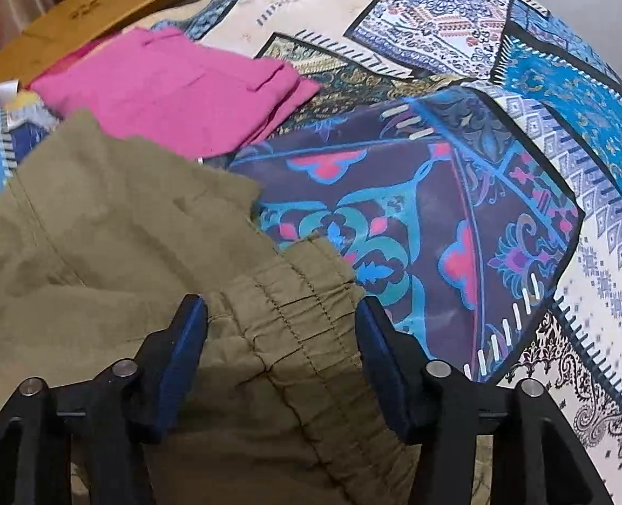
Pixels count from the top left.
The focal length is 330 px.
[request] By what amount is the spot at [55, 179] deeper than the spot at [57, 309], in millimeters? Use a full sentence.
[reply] The camera's distance to the spot at [55, 179] is greater than its distance to the spot at [57, 309] by 24 mm.
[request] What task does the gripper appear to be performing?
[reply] Handling or folding a garment
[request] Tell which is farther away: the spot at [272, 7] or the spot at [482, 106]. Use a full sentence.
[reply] For the spot at [272, 7] versus the spot at [482, 106], the deeper object is the spot at [272, 7].
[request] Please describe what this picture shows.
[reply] Two black gripper fingers with blue inner pads are positioned around the gathered band of an olive-brown garment, which lies on a colorful patchwork-patterned cover near a folded pink cloth.
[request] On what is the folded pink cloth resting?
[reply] On the patterned patchwork cover
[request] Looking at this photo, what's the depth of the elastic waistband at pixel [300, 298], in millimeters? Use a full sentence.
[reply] Looking through the camera, the elastic waistband at pixel [300, 298] is about 120 mm away.
